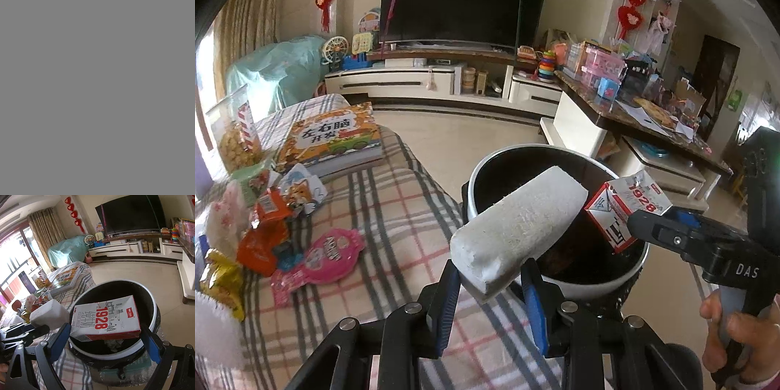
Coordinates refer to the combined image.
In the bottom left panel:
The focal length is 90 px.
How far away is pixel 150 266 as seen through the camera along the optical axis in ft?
3.94

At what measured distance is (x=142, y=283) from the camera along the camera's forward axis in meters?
1.00

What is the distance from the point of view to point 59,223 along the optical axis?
7.213 ft

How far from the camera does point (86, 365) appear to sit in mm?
158

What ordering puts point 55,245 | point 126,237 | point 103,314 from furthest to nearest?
point 55,245 → point 126,237 → point 103,314

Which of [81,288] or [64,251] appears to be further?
[64,251]

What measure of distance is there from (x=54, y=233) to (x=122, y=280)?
2.98 metres

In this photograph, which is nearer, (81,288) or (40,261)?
(81,288)

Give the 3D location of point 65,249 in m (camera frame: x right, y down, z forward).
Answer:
(-0.769, -1.024, 1.950)

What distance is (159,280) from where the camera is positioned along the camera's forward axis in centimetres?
92.5

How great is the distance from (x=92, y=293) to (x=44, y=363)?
23.6cm

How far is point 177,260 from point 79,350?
159.1 cm

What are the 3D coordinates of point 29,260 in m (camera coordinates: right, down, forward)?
(-2.755, -1.308, 2.876)

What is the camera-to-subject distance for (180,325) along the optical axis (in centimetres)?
45.6

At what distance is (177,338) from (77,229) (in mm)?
2889

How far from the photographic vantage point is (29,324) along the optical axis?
0.16m

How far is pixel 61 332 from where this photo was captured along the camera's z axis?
3.47 inches

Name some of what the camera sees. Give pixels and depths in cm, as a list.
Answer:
- white-and-red milk carton (106, 320): 10.5 cm
